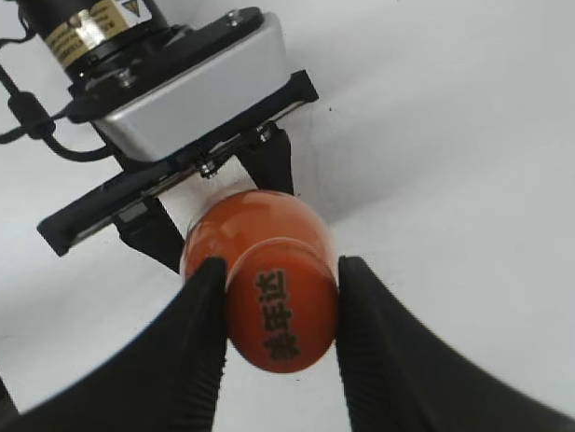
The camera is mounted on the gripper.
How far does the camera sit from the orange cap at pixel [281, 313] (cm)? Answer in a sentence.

Seen from the camera, the orange cap at pixel [281, 313] lies at a depth of 10.8 centimeters.

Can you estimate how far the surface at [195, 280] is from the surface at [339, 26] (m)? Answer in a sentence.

The straight-line distance between the surface at [339, 26] and the surface at [195, 280] is 0.295 meters.

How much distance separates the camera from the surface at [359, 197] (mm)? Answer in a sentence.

Measured from the camera, the surface at [359, 197] is 355 millimeters away.

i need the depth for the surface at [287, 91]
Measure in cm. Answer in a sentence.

The camera is separated from the surface at [287, 91] by 24.6 centimeters.

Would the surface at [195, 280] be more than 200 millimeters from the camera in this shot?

no

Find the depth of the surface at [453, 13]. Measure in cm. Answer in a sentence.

The camera is separated from the surface at [453, 13] by 35.5 centimeters.

